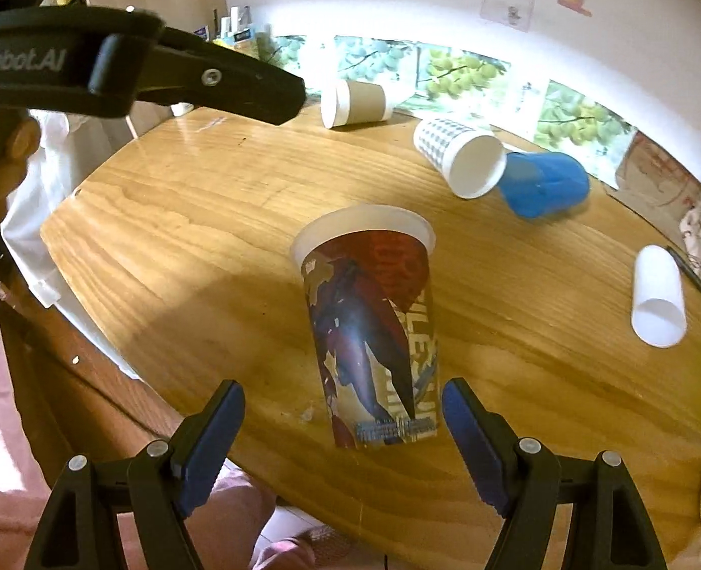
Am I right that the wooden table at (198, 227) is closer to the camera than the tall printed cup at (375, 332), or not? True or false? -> false
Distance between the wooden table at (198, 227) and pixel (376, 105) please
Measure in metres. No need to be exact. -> 0.26 metres
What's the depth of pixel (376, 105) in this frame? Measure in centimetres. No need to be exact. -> 34 centimetres
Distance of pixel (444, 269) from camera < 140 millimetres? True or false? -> false
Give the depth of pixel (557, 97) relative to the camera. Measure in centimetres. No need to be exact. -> 32 centimetres
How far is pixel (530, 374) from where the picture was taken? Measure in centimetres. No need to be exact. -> 19 centimetres
